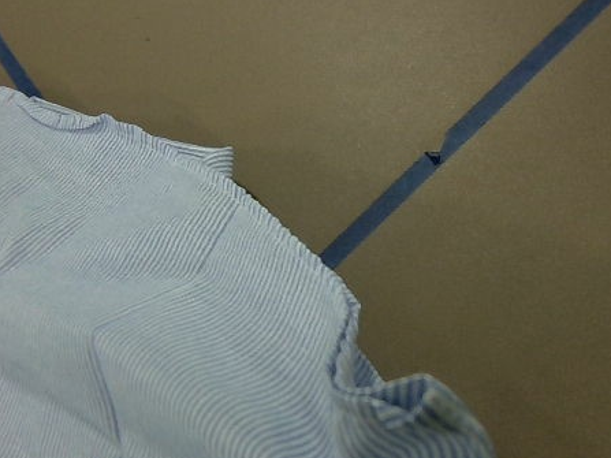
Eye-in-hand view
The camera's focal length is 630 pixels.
What's the distance to the surface at column 509, row 193 from the camera position in meters? Return JSON. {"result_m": 0.246}
Say which is nearer to the lens: the surface at column 38, row 373 or the surface at column 18, row 114. Return JSON. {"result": "surface at column 38, row 373"}
Pick the nearer of the surface at column 4, row 250 and the surface at column 289, row 219. Return JSON. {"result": "surface at column 289, row 219"}
If you stretched a string from the surface at column 38, row 373 straight to the surface at column 18, row 114, how long would it be in meters? Return JSON. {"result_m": 0.160}
Does the surface at column 263, row 85 appear closer to the camera than the surface at column 436, row 312 in this picture? Return JSON. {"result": false}
Could you tell me how far apart the surface at column 509, row 193 and the surface at column 436, row 312 really are in meters? Return JSON. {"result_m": 0.056}
